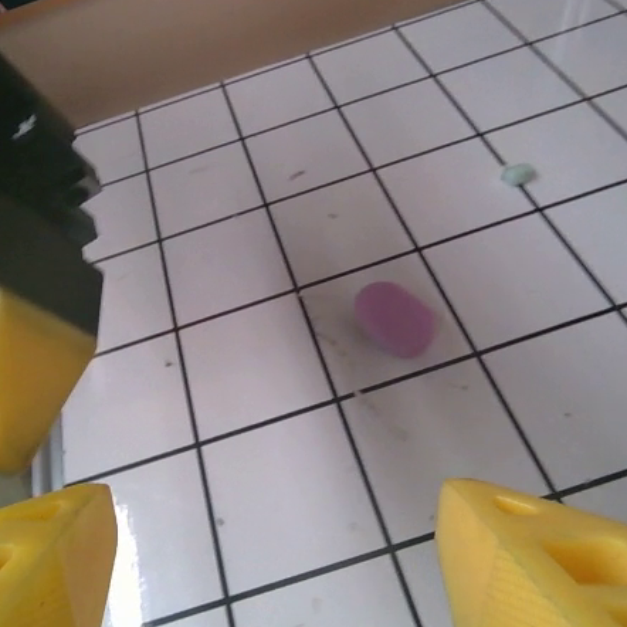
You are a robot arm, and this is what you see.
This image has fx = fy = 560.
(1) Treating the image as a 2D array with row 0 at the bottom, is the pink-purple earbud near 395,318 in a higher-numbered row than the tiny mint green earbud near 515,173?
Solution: no
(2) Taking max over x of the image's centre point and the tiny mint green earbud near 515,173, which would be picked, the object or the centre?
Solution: the object
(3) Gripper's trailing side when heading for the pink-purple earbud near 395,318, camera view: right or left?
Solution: left
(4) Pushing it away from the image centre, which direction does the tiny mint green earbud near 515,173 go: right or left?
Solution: right
